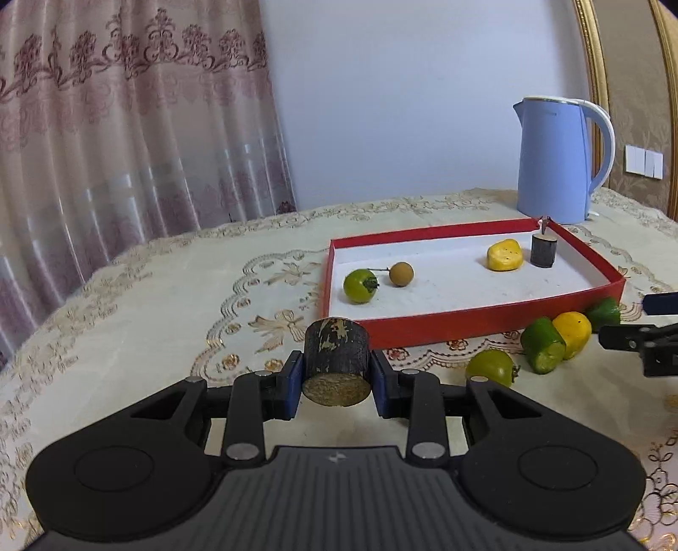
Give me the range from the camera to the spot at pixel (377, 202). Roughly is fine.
About 0.66 m from the camera.
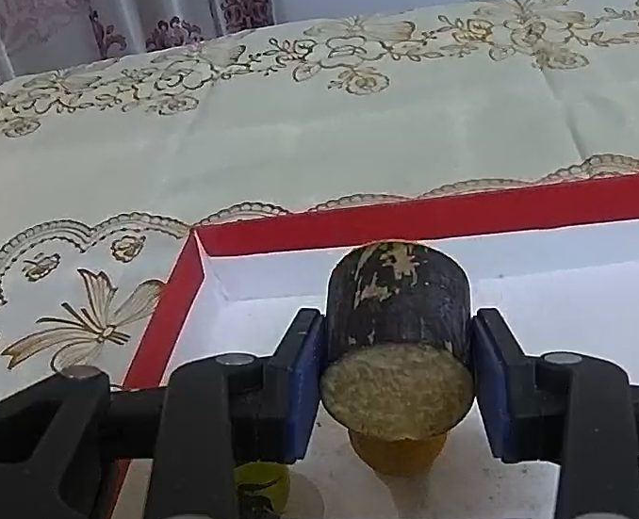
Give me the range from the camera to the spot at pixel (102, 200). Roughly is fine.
About 0.36 m from the camera.
